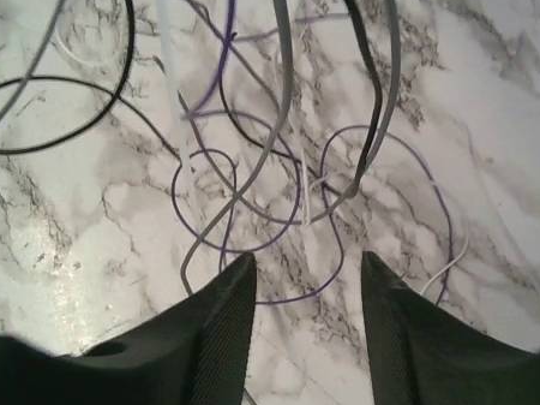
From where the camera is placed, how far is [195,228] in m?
0.336

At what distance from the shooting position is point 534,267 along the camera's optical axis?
30.3cm

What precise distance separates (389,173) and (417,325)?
0.258 metres

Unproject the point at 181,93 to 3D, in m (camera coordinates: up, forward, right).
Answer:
(0.083, 0.368, -0.066)

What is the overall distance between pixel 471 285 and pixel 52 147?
0.317 metres

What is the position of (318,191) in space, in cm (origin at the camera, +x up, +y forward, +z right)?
(0.8, 33.4, 3.5)

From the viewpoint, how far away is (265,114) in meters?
0.356

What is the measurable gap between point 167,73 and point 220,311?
310 mm

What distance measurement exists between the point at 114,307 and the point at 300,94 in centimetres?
20.1

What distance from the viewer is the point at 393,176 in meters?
0.332

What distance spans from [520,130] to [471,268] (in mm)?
112

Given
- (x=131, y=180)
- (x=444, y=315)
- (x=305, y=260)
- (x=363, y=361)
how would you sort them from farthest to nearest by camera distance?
(x=131, y=180) → (x=305, y=260) → (x=363, y=361) → (x=444, y=315)

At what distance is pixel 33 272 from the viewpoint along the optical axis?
339 millimetres

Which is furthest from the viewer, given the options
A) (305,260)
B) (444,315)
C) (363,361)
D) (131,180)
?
(131,180)

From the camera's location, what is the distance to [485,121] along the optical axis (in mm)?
336

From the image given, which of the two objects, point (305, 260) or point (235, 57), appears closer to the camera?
point (305, 260)

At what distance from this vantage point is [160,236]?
337 mm

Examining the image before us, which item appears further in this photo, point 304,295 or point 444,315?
point 304,295

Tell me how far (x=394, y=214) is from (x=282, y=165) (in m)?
0.087

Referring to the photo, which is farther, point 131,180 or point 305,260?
point 131,180

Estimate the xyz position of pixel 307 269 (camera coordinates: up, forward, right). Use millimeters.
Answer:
(-46, 319, 26)

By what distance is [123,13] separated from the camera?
1.293ft

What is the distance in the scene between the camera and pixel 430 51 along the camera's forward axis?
0.358 metres
